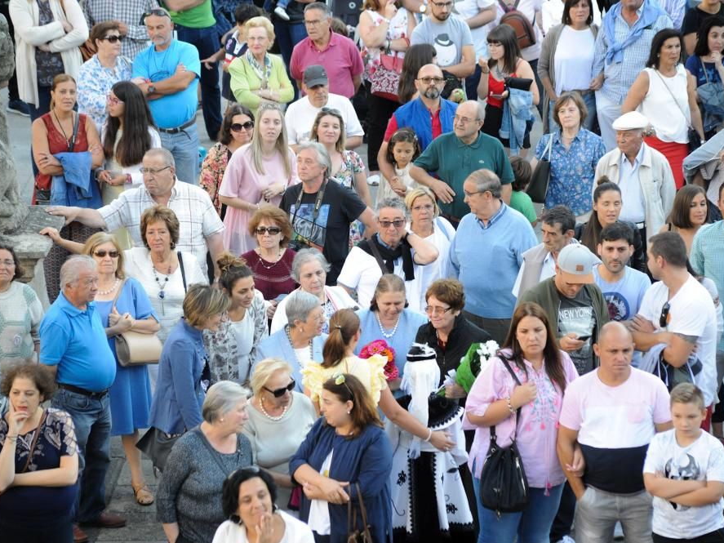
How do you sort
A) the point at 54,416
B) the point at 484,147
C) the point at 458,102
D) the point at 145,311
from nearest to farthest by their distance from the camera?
the point at 54,416 → the point at 145,311 → the point at 484,147 → the point at 458,102

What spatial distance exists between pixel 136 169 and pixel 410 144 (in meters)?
2.29

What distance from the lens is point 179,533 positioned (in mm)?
12433

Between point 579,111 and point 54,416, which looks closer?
point 54,416

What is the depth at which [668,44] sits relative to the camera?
21.0 meters

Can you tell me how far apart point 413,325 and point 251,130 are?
548cm

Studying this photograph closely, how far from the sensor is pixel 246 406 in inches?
489

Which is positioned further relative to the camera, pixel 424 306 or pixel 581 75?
pixel 581 75

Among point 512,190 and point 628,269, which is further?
point 512,190

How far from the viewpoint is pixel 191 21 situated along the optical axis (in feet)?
89.2

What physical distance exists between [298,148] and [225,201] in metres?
0.82

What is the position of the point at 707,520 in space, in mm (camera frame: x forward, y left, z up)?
(12682, -1786, -1288)

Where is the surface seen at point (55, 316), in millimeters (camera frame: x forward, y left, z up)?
(14342, 1789, -262)

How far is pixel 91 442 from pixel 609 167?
17.8ft

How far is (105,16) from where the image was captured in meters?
24.3

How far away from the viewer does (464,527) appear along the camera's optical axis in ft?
47.0

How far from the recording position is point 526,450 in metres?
13.2

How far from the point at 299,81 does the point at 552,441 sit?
11373 mm

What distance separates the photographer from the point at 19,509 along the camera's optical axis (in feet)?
42.8

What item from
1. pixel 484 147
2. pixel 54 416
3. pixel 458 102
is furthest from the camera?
pixel 458 102

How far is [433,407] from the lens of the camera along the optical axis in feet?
46.0

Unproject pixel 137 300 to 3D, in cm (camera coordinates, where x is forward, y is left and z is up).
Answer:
(1566, 143, -18)

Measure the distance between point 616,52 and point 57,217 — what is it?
7523 mm
